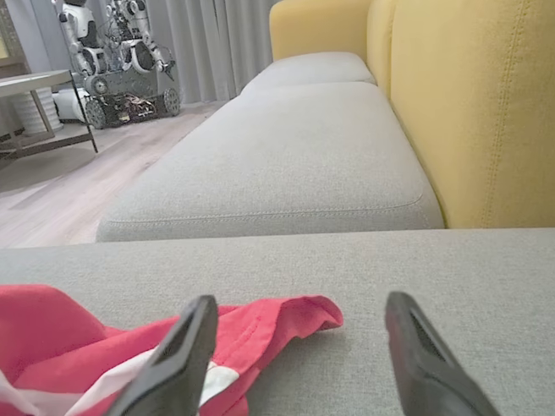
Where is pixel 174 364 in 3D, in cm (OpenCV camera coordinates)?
(-2.1, 3.2, 8.2)

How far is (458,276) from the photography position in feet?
1.101

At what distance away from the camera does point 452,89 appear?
62.9 cm

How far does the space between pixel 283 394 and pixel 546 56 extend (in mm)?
447

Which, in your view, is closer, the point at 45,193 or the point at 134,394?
the point at 134,394

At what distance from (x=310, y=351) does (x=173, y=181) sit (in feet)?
1.702

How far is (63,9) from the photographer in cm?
348.9

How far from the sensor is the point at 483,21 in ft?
1.698

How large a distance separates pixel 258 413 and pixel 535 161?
447 mm

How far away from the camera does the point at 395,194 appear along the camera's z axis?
0.629m

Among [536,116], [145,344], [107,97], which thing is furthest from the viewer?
[107,97]

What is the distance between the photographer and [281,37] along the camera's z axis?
9.454ft

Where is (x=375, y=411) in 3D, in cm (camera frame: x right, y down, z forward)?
(5.5, 11.5, 22.0)

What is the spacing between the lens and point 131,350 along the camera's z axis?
0.245m

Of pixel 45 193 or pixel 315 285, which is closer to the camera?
pixel 315 285

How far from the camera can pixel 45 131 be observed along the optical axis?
3.250 meters

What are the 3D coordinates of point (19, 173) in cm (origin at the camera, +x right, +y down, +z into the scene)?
(-140.7, -18.0, 236.5)

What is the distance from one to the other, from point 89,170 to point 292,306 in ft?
7.416

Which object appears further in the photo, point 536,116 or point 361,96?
point 361,96

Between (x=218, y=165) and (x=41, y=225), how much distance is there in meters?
1.190

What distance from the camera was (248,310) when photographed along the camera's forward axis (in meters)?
0.253

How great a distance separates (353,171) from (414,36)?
48.1 cm

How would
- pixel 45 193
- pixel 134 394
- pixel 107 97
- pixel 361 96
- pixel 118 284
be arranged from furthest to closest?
1. pixel 107 97
2. pixel 45 193
3. pixel 361 96
4. pixel 118 284
5. pixel 134 394
